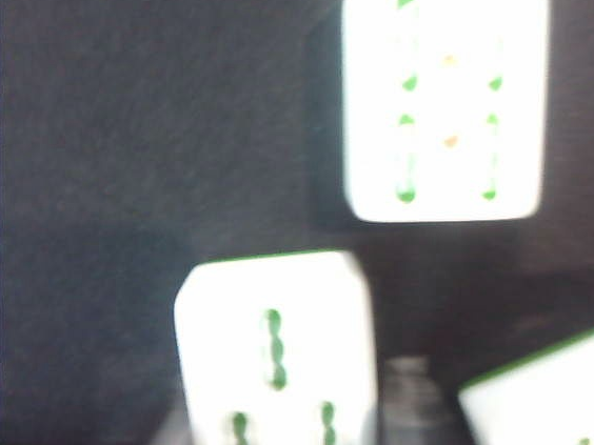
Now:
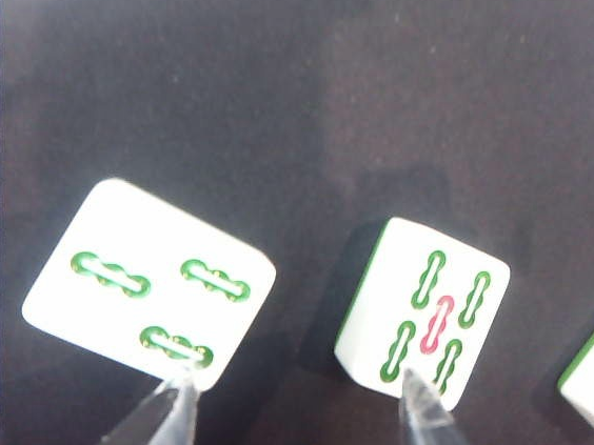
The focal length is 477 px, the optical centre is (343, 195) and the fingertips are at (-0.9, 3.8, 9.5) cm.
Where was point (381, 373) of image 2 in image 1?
[399, 196]
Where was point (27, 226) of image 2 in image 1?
out of view
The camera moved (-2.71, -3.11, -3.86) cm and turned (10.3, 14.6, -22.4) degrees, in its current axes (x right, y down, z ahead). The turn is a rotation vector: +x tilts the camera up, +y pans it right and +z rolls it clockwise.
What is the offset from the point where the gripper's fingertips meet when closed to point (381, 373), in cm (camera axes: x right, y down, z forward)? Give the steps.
In image 1: (399, 196)
Lens distortion: small
Corrected for the turn = (399, 196) rotated by (-10.3, -14.6, 22.4) degrees = (258, 279)
Shift in x = 258 - 381 = -123 px
Pixels from centre = 258 - 343 = -85 px
Depth = (focal length · move right - pixels from centre · move ahead) / shift = (477 · (-2.71) - (-85) · (-3.86)) / (-123) = (-1292.67 - 328.1) / (-123) = -1620.77 / (-123) = 13.2 cm
Right of the camera = (x - centre x) · depth / focal length = (381 - 343) · 13.2 / 477 = 1.1 cm
Down from the camera = (y - centre y) · depth / focal length = (373 - 195) · 13.2 / 477 = 4.9 cm
Offset = (right, down, depth) - fingertips = (1.1, 4.9, 13.2) - (-0.9, 3.8, 9.5) = (2.0, 1.1, 3.7) cm
Would closing now pinch that exact spot? no
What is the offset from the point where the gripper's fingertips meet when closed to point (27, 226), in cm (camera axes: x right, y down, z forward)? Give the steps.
In image 1: out of view, so can't triangulate
Estimated depth ≈ 11.5 cm
Right of the camera = (x - centre x) · depth / focal length = (27 - 343) · 11.5 / 477 = -7.6 cm
Down from the camera = (y - centre y) · depth / focal length = (226 - 195) · 11.5 / 477 = 0.7 cm
Offset = (right, down, depth) - fingertips = (-7.6, 0.7, 11.5) - (-0.9, 3.8, 9.5) = (-6.7, -3.1, 2.0) cm
Would closing now pinch that exact spot? no
